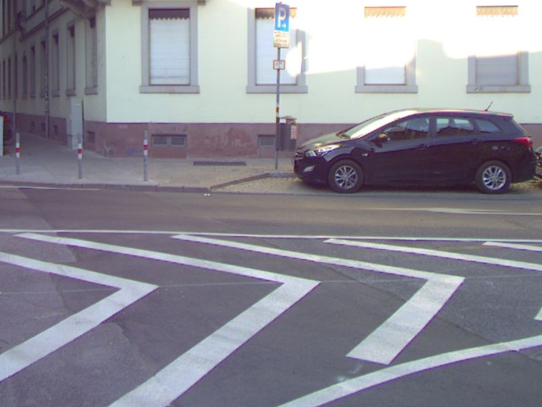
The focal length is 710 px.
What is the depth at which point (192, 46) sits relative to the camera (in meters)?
17.4

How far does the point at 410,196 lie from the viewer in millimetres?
12677

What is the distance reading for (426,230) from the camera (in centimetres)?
903

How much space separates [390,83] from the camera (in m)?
18.0

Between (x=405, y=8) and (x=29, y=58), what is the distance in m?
17.7

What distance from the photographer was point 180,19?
17454 millimetres

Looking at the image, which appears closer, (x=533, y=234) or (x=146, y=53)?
(x=533, y=234)

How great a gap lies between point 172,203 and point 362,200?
3.14 meters

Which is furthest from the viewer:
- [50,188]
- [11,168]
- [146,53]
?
[146,53]

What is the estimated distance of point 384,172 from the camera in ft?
44.9

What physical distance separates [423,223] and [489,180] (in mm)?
4766

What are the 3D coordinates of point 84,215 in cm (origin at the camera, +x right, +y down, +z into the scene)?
(-251, 18, 938)

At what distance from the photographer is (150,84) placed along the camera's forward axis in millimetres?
17378

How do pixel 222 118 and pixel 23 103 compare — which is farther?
pixel 23 103

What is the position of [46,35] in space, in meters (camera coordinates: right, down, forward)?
(-8.09, -5.79, 24.34)

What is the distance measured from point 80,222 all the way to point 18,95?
2651cm

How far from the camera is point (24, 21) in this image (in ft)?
97.1

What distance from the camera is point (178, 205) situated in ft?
35.2

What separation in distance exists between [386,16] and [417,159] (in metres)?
5.70

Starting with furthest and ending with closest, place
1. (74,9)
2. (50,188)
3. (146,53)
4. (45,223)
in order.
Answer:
(74,9)
(146,53)
(50,188)
(45,223)

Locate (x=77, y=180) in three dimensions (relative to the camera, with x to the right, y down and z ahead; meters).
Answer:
(-3.80, -0.40, 13.63)

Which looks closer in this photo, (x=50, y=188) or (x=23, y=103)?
(x=50, y=188)

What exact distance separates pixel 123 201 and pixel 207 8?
313 inches
